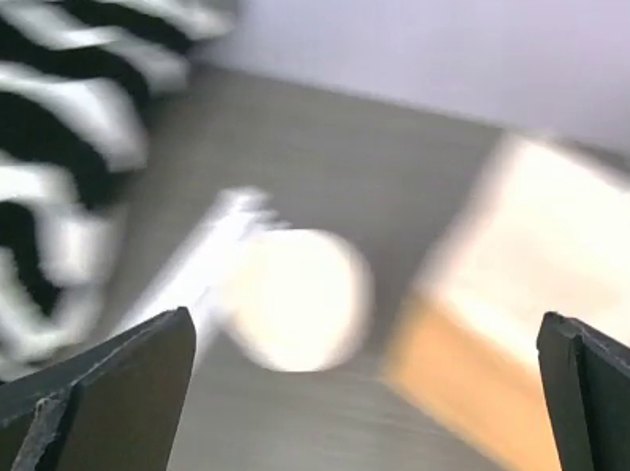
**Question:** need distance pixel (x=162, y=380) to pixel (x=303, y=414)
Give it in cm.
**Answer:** 43.1 cm

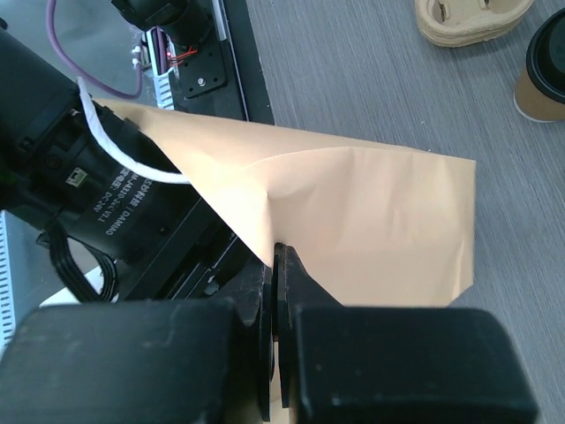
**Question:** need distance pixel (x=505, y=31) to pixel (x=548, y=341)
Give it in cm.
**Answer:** 31.8 cm

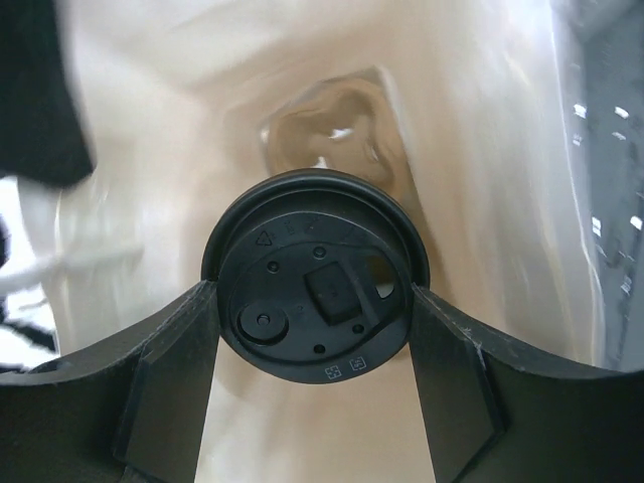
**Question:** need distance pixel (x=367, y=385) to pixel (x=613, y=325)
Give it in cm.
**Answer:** 21.4 cm

